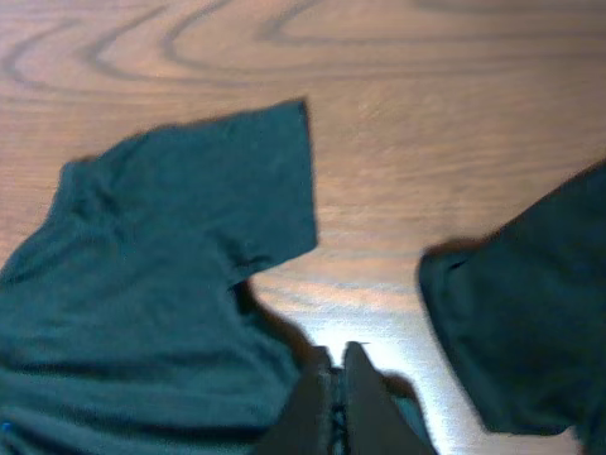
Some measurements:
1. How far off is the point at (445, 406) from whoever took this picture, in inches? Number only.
12.3
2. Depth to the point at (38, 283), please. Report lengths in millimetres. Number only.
452
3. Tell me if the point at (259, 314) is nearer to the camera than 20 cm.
No
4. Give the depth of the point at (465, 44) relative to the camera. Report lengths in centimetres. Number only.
31.1
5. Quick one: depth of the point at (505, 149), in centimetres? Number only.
30.0
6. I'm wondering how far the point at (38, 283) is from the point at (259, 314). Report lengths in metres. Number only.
0.255
